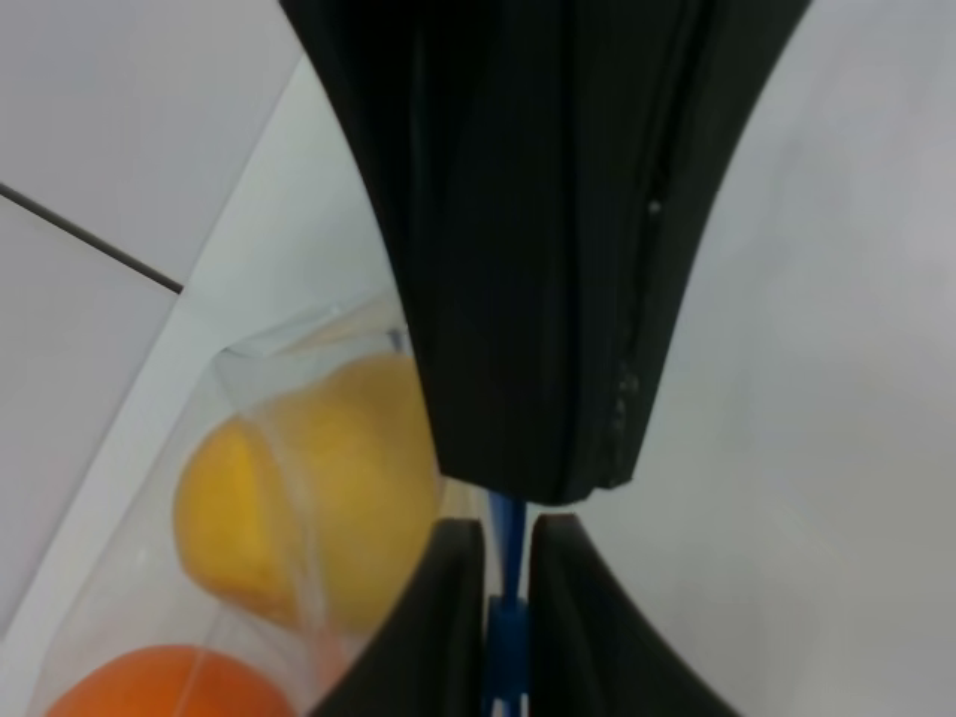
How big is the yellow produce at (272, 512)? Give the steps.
Real size ≈ 7.4 cm
Edge pixels: (175, 532), (435, 480)
Size in pixels = √((435 - 175)² + (532 - 480)²) = 265 px
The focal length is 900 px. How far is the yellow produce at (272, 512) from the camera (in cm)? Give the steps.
Distance = focal length · real size / size in pixels = 900 · 7.4 / 265 = 25.1 cm
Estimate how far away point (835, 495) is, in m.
0.223
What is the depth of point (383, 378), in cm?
28.6
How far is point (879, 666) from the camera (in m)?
0.201
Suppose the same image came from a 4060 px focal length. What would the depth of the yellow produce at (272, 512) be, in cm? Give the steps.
Distance = focal length · real size / size in pixels = 4060 · 7.4 / 265 = 113.4 cm
